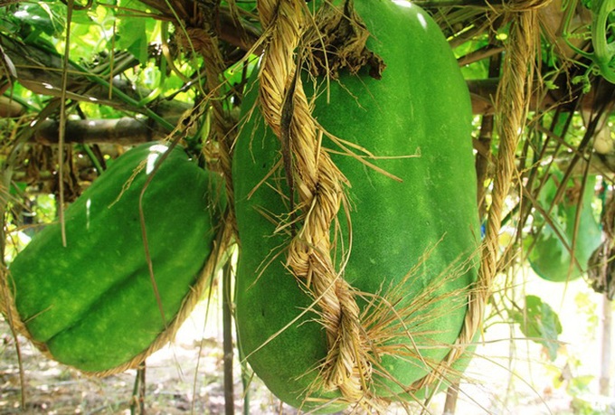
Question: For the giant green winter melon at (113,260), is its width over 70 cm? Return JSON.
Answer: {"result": false}

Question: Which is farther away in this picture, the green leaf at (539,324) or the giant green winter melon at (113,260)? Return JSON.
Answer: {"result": "green leaf"}

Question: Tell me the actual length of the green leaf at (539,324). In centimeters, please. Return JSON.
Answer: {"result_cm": 17}

